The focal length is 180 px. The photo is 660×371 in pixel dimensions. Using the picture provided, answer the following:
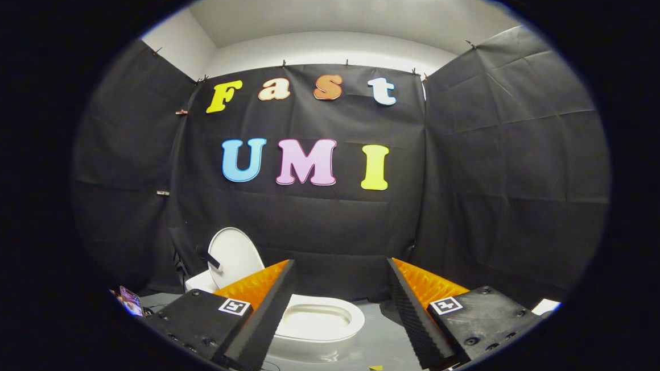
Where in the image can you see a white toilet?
(316,324)

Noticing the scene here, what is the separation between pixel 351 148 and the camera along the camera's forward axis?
108.5cm

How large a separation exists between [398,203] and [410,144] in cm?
44.4

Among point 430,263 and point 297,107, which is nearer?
point 430,263

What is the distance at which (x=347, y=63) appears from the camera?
3.693 feet

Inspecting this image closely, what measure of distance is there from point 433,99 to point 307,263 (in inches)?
59.81

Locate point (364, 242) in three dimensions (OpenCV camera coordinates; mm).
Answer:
(213, 413, 1078)

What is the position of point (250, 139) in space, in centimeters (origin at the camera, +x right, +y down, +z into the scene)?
(-53.4, -34.6, 110.4)

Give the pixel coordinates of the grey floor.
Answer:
(382, 326)

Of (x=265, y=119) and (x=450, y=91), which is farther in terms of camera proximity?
(x=265, y=119)

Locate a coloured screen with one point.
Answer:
(129, 301)

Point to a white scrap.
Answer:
(545, 305)

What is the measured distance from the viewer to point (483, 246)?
57.7 cm

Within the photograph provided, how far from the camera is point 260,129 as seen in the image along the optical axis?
3.628 feet

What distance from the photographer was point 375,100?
1.089 metres

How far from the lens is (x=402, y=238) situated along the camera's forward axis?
1072mm

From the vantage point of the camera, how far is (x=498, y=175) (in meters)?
0.546

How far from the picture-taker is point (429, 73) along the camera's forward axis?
1.115 meters

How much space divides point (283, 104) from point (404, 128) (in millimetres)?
840

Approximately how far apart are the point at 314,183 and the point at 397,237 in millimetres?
655
